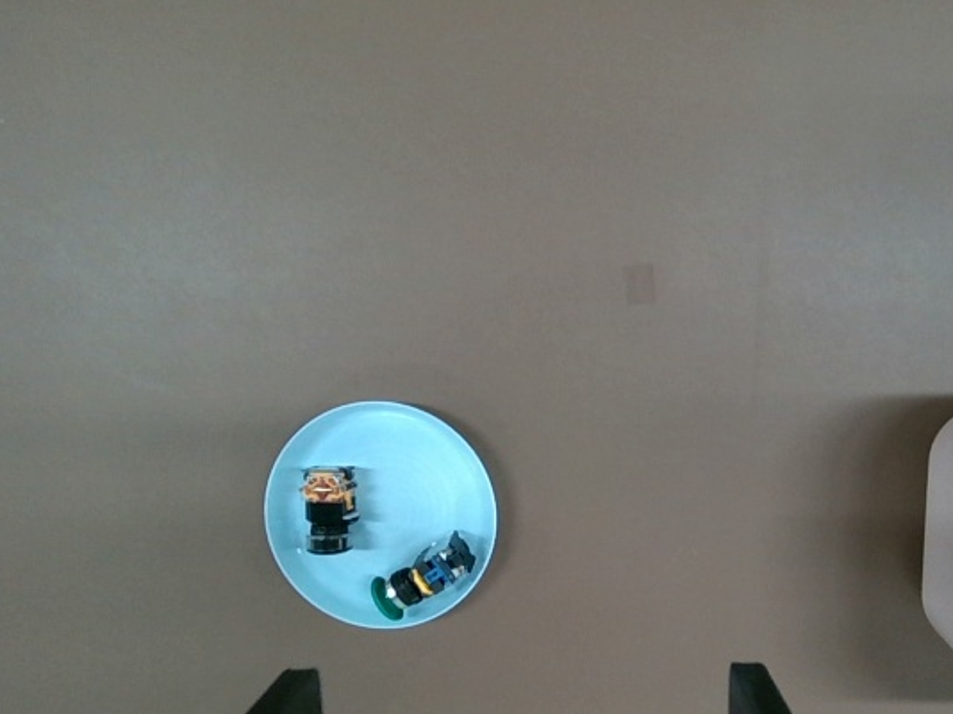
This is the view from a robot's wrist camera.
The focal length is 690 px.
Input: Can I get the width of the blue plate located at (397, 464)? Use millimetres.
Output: About 188mm.
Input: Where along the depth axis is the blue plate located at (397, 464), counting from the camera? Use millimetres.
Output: Around 558mm.
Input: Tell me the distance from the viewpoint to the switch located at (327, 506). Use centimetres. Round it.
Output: About 53cm.
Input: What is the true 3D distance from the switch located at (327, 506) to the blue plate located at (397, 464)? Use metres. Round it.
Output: About 0.06m.
